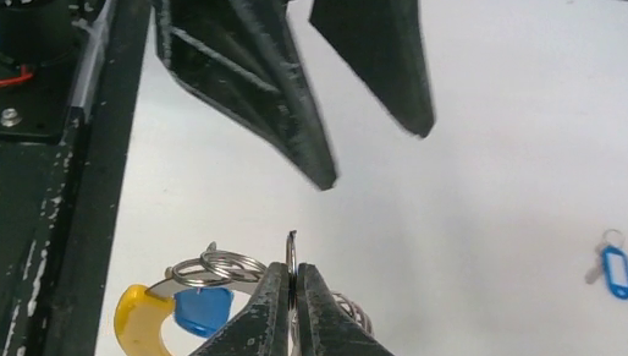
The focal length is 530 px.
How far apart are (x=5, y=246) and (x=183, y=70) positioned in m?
0.222

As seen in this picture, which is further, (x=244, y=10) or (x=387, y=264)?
(x=387, y=264)

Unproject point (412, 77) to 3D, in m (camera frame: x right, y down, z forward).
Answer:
(0.037, -0.038, 0.205)

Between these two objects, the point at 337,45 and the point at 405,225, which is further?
the point at 405,225

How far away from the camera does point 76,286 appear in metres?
0.340

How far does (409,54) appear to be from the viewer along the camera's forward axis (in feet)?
0.666

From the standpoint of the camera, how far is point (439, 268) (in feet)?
1.320

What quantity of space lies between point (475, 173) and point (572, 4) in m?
0.376

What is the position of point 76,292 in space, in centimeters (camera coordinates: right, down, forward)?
(-15.7, 7.6, 33.8)

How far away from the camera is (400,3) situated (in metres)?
0.198

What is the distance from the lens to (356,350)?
0.084 m

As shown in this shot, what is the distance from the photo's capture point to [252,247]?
38.0cm

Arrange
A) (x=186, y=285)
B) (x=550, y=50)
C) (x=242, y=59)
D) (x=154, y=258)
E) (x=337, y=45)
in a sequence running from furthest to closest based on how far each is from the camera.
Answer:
(x=550, y=50)
(x=154, y=258)
(x=337, y=45)
(x=242, y=59)
(x=186, y=285)

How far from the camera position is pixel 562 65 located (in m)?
0.613

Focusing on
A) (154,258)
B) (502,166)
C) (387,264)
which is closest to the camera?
(154,258)

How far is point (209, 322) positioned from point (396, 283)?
0.796 feet

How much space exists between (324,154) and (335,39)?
70 millimetres

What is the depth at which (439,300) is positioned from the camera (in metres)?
0.384

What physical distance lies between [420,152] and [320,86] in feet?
0.372

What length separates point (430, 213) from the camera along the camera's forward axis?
435mm

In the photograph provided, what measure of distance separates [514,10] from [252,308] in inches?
26.07

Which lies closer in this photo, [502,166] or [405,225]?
[405,225]

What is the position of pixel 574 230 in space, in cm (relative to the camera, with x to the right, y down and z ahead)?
(22.5, 4.6, 45.7)
